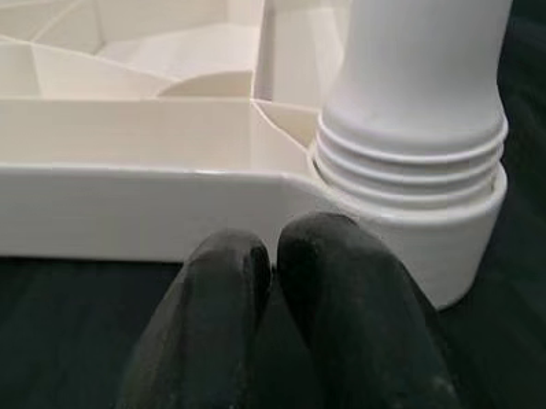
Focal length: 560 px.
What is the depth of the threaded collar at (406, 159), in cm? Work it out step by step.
Actual span ≈ 4.0 cm
Opposite edges: (314, 153), (499, 167)
Span in pixels = √((499 − 314)² + (167 − 153)²) = 186 px
Depth = focal length × actual span ÷ span in pixels = 560 × 4.0 ÷ 186 = 12.0 cm
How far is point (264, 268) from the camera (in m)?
0.091
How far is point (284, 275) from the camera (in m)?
0.105
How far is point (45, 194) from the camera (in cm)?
14.0
